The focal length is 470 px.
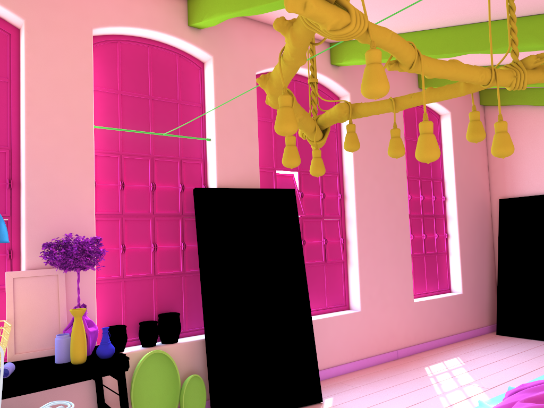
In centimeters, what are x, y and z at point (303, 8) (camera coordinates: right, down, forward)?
(10, -65, 152)

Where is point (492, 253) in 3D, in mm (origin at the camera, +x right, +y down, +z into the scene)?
(3738, 751, 7997)

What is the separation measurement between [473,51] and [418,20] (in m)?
0.60

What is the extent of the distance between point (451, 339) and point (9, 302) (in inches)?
234

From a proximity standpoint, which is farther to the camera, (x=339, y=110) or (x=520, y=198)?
(x=520, y=198)

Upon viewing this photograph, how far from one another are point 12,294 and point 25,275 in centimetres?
16

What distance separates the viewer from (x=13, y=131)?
394cm

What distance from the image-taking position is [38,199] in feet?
12.6

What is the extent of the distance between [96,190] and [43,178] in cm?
54

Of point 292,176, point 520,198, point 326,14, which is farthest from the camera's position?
point 520,198

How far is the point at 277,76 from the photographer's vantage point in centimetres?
216

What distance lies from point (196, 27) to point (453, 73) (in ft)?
11.0

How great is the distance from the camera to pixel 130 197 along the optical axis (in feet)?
14.8

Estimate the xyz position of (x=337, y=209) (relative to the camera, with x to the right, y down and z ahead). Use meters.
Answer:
(0.86, -0.01, 6.17)

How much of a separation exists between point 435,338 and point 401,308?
89 cm

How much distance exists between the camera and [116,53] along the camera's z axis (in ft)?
14.9

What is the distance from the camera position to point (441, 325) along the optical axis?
6981mm

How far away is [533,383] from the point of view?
4.34 m

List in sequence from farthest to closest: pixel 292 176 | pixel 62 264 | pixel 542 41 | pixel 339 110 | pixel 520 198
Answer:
pixel 520 198 → pixel 292 176 → pixel 542 41 → pixel 62 264 → pixel 339 110

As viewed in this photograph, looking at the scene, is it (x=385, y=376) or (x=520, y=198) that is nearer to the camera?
(x=385, y=376)

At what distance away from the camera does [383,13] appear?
4.49 metres

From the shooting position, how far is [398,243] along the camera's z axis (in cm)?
652

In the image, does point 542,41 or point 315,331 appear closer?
point 542,41
